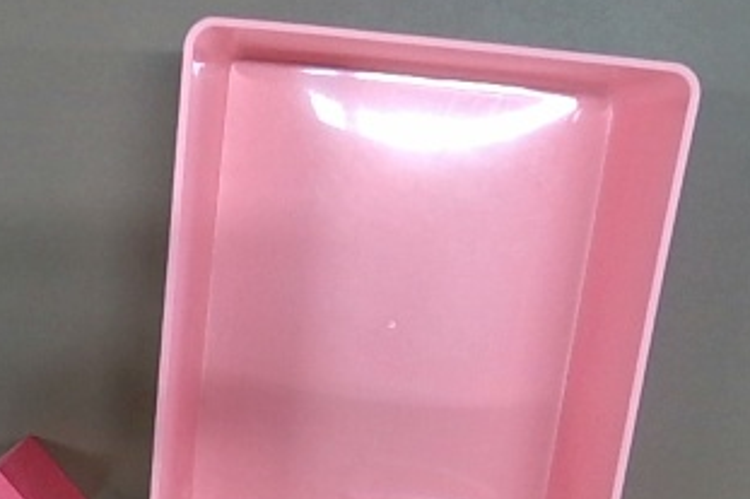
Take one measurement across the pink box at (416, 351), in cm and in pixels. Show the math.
Physical size ≈ 24.1 cm
Endpoints: (162, 324), (641, 375)
Size in the image = √((641 − 162)² + (375 − 324)²) = 482 px
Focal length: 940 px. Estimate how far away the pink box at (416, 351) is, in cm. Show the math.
Depth = focal length × physical size / size in the image = 940 × 24.1 / 482 = 47.0 cm
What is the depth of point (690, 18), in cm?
51.0
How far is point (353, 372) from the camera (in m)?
0.568
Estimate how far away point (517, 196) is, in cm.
53.6
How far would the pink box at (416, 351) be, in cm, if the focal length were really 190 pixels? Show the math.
Depth = focal length × physical size / size in the image = 190 × 24.1 / 482 = 9.5 cm
